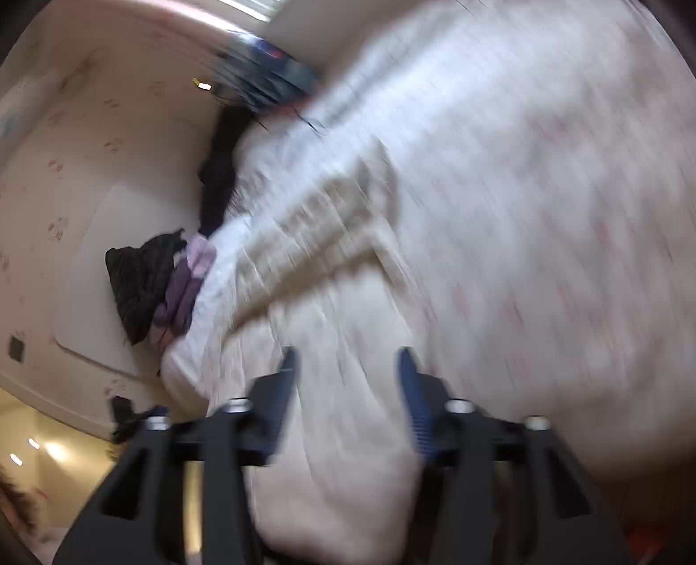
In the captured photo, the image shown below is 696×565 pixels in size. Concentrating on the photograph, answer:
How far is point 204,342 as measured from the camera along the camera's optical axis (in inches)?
27.14

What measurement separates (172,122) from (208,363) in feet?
4.541

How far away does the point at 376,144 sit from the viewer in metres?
0.504

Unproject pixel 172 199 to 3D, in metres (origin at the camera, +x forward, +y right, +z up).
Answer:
(1.096, -0.866, 0.410)

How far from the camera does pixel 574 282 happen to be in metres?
0.167

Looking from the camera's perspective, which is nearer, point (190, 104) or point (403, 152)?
point (403, 152)

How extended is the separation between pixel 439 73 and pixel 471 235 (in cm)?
41.8

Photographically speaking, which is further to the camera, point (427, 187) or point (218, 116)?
point (218, 116)

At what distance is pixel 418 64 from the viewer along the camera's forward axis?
504 mm

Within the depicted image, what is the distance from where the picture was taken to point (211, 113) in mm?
1143

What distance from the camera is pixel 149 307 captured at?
26.40 inches

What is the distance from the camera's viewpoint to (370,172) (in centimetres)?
47.2

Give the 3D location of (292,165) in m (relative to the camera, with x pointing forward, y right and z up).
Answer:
(0.879, -0.194, 0.409)

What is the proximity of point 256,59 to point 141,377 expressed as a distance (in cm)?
134.8

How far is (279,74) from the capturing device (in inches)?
33.97

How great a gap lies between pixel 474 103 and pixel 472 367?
0.378 metres

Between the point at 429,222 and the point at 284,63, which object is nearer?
the point at 429,222

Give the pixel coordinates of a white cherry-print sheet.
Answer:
[546, 218]
